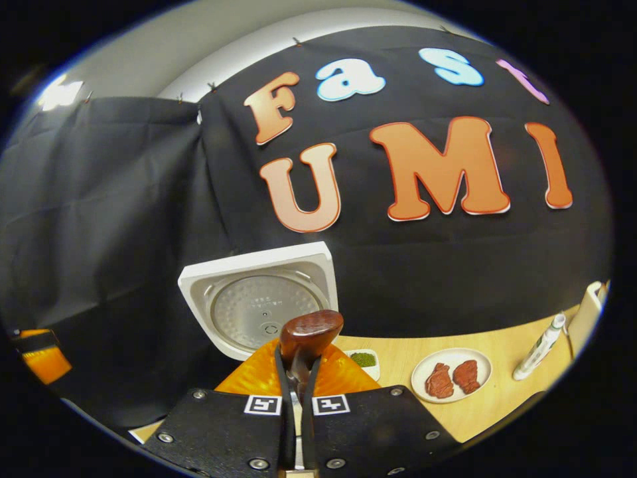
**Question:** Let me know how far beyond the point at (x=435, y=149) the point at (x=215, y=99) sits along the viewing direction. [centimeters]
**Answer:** 30.1

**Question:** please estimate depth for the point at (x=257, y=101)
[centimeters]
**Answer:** 70.7

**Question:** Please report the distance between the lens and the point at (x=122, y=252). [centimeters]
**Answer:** 50.3

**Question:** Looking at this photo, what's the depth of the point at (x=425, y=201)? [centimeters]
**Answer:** 55.0

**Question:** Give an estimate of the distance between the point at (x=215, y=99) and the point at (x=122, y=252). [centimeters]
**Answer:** 95.9

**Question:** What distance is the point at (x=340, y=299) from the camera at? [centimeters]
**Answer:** 74.9

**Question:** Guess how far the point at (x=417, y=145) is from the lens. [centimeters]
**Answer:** 51.6

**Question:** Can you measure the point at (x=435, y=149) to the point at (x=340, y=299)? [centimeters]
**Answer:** 65.0

